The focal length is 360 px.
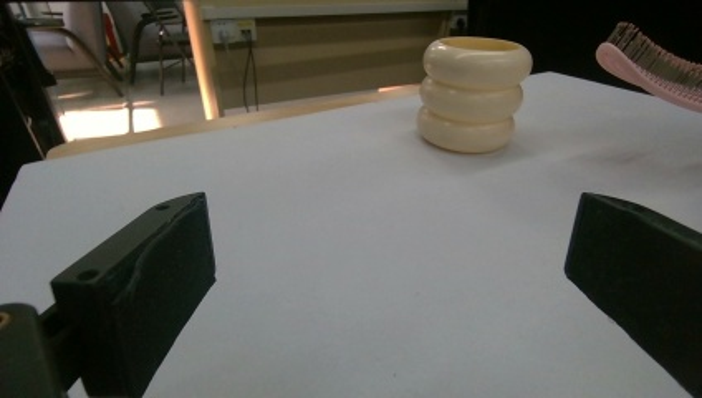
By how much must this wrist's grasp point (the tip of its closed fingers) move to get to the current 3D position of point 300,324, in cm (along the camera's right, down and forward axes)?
(-3.7, 6.6, 8.4)

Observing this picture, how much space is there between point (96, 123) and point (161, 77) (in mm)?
940

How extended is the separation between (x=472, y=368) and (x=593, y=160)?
29.7 cm

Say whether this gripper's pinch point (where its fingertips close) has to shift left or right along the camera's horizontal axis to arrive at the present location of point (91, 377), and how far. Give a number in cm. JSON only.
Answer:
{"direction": "left", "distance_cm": 5.3}

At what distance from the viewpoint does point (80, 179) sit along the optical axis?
330 millimetres

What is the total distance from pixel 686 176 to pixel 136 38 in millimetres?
3628

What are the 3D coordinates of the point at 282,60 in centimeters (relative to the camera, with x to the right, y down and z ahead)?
(-30.0, -60.4, 156.5)

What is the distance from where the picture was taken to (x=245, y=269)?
232 mm

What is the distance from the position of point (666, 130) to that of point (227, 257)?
1.710 feet

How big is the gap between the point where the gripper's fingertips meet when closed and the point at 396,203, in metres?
0.19

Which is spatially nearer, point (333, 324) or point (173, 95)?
point (333, 324)

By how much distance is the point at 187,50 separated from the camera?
2983 millimetres

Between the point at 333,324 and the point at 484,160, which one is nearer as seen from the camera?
the point at 333,324

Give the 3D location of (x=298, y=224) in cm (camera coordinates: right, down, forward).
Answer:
(-3.9, 1.9, 27.3)

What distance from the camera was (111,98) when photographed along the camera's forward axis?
2.86m

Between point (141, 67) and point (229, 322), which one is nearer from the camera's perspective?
point (229, 322)

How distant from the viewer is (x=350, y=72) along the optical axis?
174.4cm

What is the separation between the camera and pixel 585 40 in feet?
3.71

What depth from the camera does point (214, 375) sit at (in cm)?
17.1

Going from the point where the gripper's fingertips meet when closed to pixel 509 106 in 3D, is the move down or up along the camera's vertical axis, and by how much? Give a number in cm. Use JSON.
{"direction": "up", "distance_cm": 9.1}

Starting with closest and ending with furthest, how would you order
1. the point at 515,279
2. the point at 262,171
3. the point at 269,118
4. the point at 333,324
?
the point at 333,324, the point at 515,279, the point at 262,171, the point at 269,118

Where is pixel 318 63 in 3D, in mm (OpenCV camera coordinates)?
(-148, -621, 1650)

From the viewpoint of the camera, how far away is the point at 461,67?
32.7cm

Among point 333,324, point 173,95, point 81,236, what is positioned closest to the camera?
point 333,324

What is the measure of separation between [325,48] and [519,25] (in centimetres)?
80.3

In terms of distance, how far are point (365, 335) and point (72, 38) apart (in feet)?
10.98

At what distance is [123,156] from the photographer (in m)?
0.37
